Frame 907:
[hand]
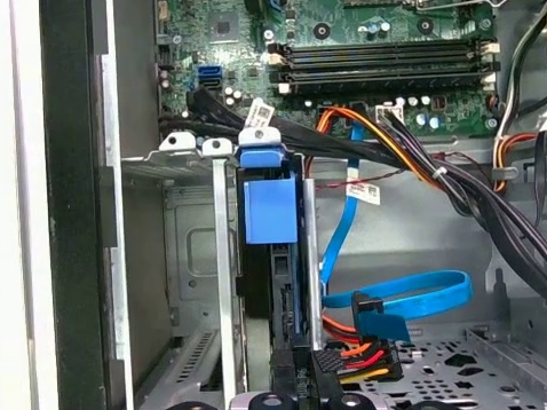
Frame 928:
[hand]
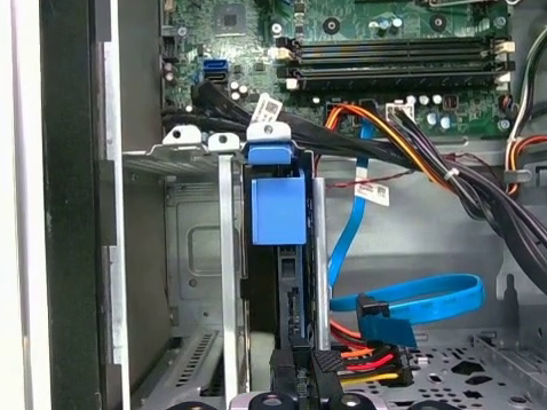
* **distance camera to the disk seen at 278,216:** 0.179m
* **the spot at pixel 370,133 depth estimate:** 0.282m
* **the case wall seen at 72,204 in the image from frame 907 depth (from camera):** 0.173m
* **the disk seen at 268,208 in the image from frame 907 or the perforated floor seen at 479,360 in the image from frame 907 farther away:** the perforated floor
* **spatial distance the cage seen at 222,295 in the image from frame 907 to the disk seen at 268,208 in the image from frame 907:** 0.042m
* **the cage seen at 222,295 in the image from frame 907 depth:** 0.192m
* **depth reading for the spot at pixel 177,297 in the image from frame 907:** 0.342m
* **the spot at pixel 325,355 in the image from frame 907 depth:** 0.157m
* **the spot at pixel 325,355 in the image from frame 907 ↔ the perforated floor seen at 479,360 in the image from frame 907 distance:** 0.188m
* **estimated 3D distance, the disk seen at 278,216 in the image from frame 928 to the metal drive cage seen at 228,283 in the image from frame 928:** 0.034m
